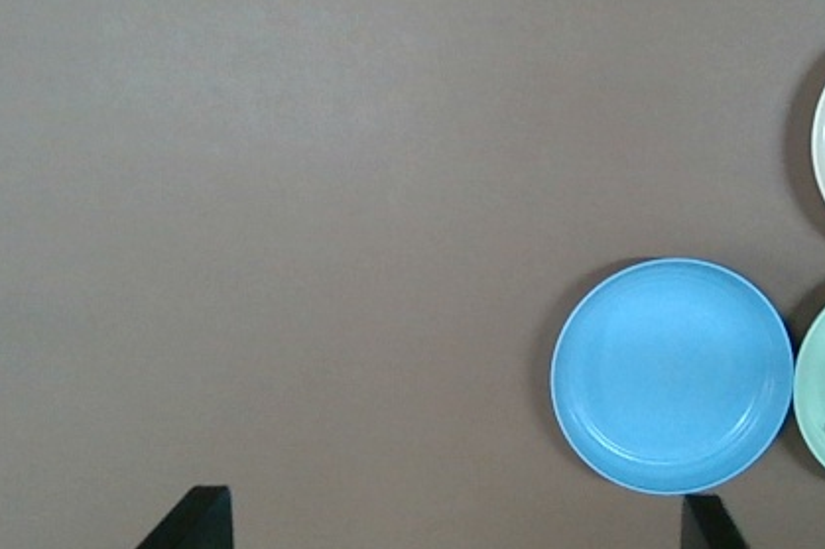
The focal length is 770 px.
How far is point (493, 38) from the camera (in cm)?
60.9
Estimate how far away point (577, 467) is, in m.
0.654
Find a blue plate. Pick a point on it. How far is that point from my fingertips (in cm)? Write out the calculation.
Where the fingertips would meet: at (458, 531), depth ≈ 16.4 cm
Blue plate: at (672, 361), depth ≈ 63.7 cm
Ahead = object depth - fingertip depth = 63.7 - 16.4 = 47.3 cm
Right of the fingertips ≈ 14.9 cm
Down from the fingertips ≈ 3.7 cm
Distance = √(ahead² + right² + down²) = √(47.3² + 14.9² + 3.7²) = 49.7 cm
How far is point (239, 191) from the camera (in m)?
0.623
